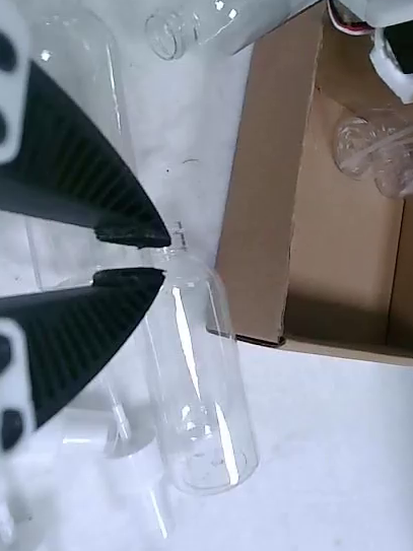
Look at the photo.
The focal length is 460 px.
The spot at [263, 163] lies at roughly 21 centimeters from the camera.
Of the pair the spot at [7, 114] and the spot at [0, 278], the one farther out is the spot at [0, 278].
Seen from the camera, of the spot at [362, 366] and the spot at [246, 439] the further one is the spot at [362, 366].
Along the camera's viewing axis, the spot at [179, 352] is 21 centimeters out.
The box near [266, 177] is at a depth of 20 centimeters.
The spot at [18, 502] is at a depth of 18 centimeters.
